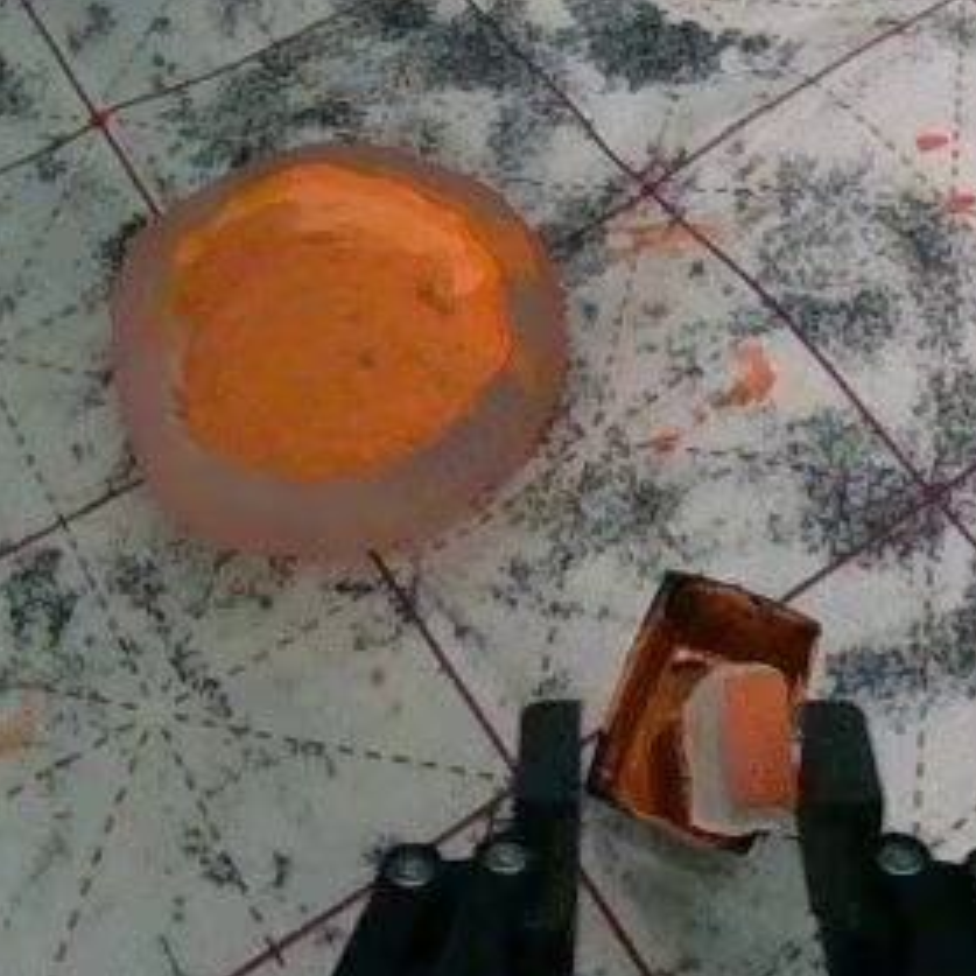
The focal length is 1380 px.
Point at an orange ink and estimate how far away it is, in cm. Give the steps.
Pixel: (337, 295)
Endpoints: (186, 336), (506, 303)
Size in pixels = √((506 − 186)² + (336 − 303)²) = 322 px
Real size ≈ 6.8 cm
Distance = focal length × real size / size in pixels = 1380 × 6.8 / 322 = 29.1 cm
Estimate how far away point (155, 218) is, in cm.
30.7
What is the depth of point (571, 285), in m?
0.31
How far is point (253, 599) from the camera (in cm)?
26.9
